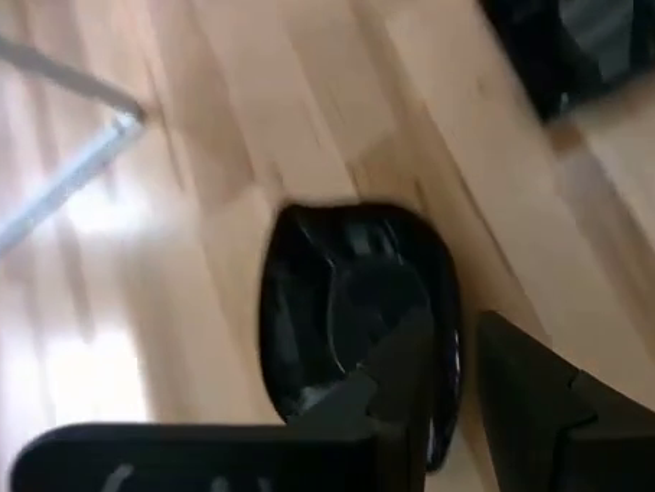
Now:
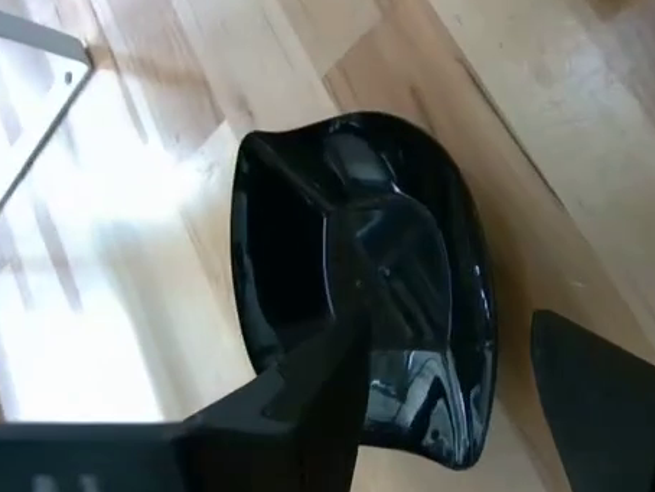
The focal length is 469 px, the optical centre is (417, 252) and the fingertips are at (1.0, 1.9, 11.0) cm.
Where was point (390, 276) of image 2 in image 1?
[384, 323]
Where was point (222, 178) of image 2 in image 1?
[249, 230]
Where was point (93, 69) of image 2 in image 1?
[143, 126]
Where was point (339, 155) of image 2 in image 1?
[358, 232]
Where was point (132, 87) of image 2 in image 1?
[177, 145]
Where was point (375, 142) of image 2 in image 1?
[387, 227]
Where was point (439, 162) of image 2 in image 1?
[434, 246]
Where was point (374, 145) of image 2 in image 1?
[386, 229]
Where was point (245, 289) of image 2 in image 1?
[276, 321]
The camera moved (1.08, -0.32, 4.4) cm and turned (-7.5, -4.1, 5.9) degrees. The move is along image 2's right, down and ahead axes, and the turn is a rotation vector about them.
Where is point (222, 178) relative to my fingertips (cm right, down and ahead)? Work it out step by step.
Same point in image 1: (249, 230)
Lens distortion: small
Without the rotation = (249, 230) rotated by (7.5, 4.1, -5.9) degrees = (280, 185)
Parallax in x = 280 − 222 = 58 px
Pixels from centre = 280 − 417 = -137 px
Depth = (focal length × move right − pixels from centre × move ahead) ÷ parallax = (469 × 1.08 − (-137) × 4.4) ÷ 58 = (506.52 − (-602.8)) ÷ 58 = 1109.32 ÷ 58 = 19.1 cm
Right of the camera = (x − centre x) × depth ÷ focal length = (222 − 417) × 19.1 ÷ 469 = -7.9 cm
Down from the camera = (y − centre y) × depth ÷ focal length = (178 − 252) × 19.1 ÷ 469 = -3.0 cm
From the fingertips = (right, down, depth) − fingertips = (-7.9, -3.0, 19.1) − (1.0, 1.9, 11.0) = (-8.9, -4.9, 8.1) cm
Between the fingers? no
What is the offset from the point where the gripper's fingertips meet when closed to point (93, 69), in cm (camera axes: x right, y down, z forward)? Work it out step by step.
Same point in image 1: (143, 126)
Lens distortion: small
Without the rotation = (143, 126) rotated by (7.5, 4.1, -5.9) degrees = (162, 92)
Parallax in x = 162 − 93 = 69 px
Pixels from centre = 162 − 417 = -255 px
Depth = (focal length × move right − pixels from centre × move ahead) ÷ parallax = (469 × 1.08 − (-255) × 4.4) ÷ 69 = (506.52 − (-1122)) ÷ 69 = 1628.52 ÷ 69 = 23.6 cm
Right of the camera ≈ -16.6 cm
Down from the camera ≈ -9.3 cm
From the fingertips = (right, down, depth) − fingertips = (-16.6, -9.3, 23.6) − (1.0, 1.9, 11.0) = (-17.6, -11.2, 12.6) cm
Between the fingers? no
